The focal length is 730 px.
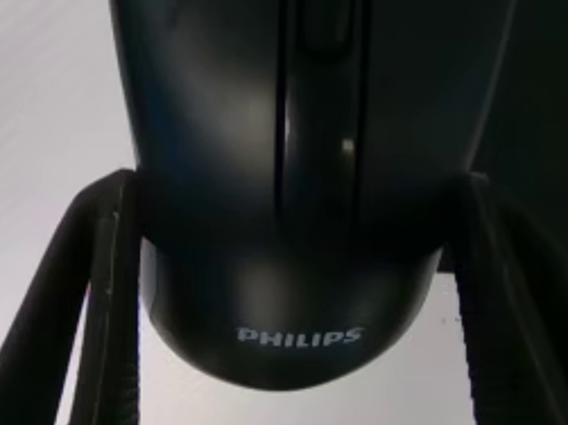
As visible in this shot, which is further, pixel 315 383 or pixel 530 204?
pixel 530 204

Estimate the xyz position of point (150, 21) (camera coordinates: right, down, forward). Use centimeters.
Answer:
(-1.9, -2.6, 10.1)

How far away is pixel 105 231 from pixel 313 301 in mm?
35

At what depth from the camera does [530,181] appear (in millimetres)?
285

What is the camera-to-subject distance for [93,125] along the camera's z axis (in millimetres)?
237

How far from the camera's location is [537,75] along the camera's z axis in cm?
26.4

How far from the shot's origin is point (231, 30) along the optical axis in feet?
0.326

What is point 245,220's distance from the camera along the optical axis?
111mm

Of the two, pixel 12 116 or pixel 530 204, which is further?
pixel 530 204

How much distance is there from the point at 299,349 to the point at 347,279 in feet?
0.048

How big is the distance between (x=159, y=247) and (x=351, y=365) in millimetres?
39

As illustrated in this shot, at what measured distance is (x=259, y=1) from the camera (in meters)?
0.098

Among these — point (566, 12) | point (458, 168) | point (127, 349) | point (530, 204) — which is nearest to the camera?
point (127, 349)

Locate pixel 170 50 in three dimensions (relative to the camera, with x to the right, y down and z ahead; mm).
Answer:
(-16, -23, 102)

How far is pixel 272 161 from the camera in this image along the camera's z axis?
0.107 meters

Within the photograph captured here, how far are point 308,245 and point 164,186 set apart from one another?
0.024 m

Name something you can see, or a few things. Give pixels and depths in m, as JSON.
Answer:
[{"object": "mouse", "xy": [306, 73], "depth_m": 0.101}]

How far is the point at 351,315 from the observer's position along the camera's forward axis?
0.119 meters
